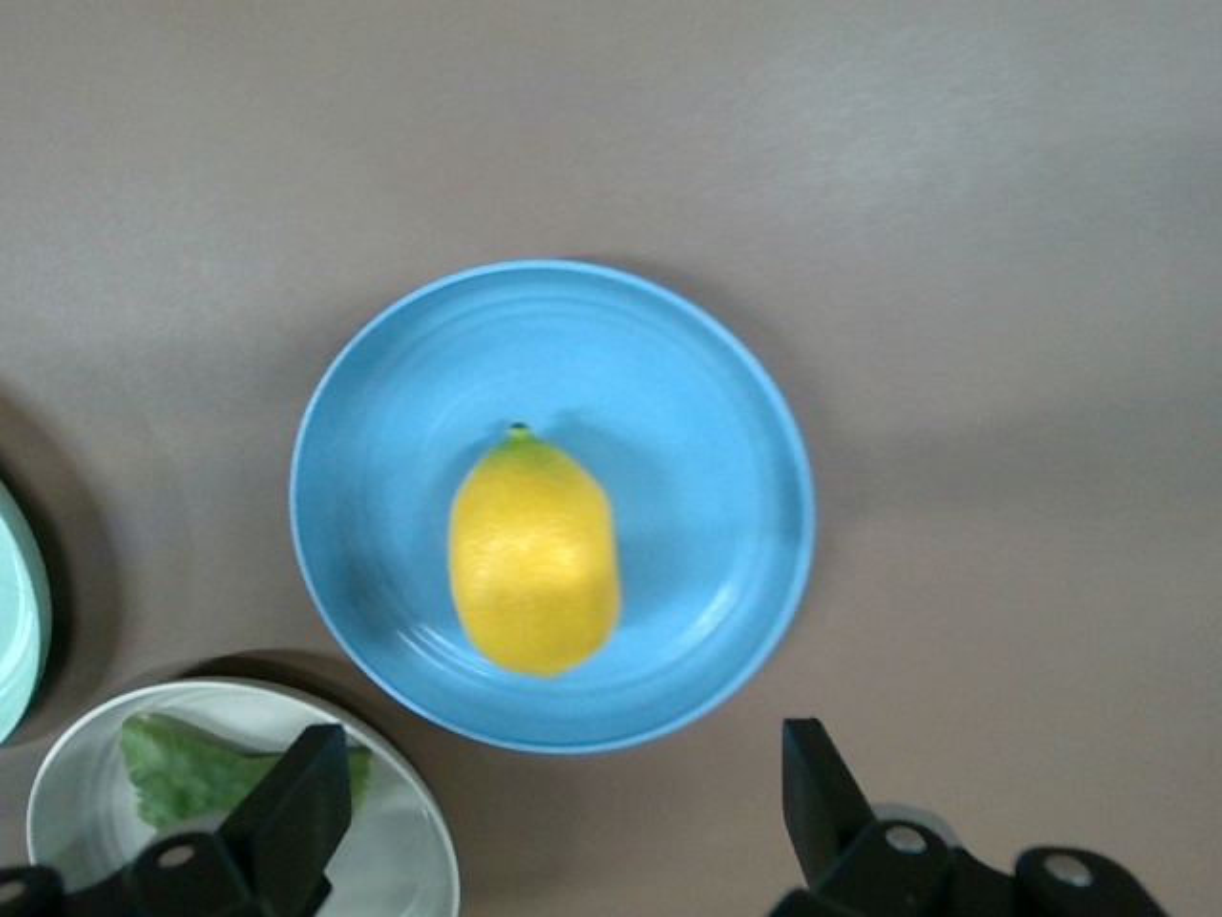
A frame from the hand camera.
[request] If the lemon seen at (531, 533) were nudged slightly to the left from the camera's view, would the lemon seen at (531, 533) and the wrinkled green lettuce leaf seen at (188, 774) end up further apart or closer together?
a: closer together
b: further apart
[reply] a: closer together
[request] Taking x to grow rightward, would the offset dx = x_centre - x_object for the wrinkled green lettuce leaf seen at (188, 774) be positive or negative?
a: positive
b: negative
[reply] a: positive
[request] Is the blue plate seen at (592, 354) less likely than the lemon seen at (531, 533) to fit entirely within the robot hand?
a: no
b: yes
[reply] b: yes
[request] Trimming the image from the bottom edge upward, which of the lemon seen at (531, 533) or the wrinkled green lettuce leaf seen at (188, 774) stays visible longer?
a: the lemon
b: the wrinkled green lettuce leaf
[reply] a: the lemon
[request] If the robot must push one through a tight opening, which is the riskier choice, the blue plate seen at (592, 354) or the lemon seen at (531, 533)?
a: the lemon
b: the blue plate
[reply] b: the blue plate
